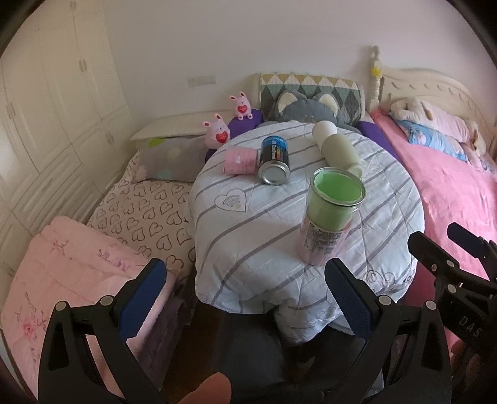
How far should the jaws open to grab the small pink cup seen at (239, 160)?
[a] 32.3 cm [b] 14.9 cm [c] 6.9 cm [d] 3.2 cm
[c]
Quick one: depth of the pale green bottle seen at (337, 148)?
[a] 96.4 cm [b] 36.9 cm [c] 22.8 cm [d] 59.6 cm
[b]
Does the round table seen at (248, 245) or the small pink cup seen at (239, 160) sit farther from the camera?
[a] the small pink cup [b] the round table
[a]
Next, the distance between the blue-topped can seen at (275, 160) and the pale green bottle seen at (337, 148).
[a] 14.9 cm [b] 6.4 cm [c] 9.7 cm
[a]
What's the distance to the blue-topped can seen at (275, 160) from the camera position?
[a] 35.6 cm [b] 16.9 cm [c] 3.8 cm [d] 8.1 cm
[a]
